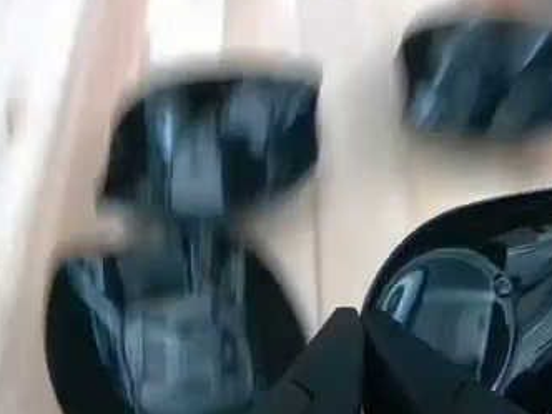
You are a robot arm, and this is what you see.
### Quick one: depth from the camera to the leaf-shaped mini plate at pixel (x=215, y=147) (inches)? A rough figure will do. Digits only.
9

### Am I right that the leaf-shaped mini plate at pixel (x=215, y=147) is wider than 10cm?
No.

